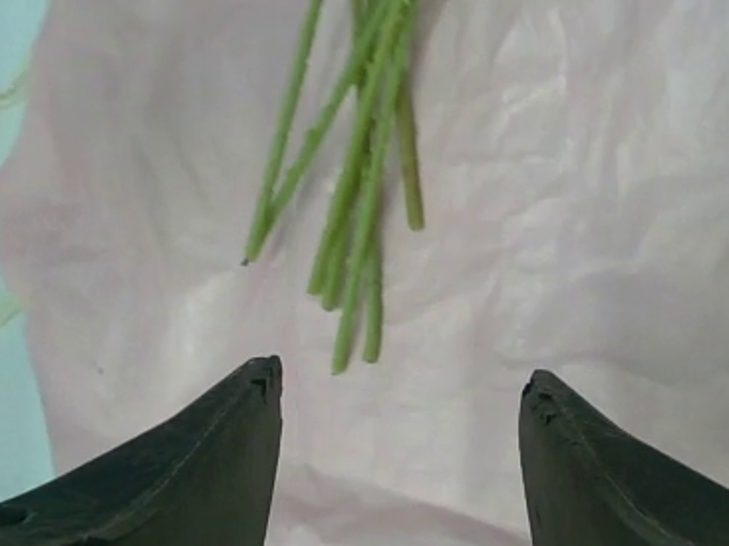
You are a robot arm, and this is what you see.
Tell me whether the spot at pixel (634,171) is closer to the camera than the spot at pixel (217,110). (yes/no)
Yes

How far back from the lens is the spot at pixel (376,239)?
29.6 cm

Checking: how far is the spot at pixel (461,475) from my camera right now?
25.8 cm

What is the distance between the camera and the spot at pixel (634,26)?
22.3 cm

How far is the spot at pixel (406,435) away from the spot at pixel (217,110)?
18.7 cm

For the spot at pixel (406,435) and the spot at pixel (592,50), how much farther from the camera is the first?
4.4 cm

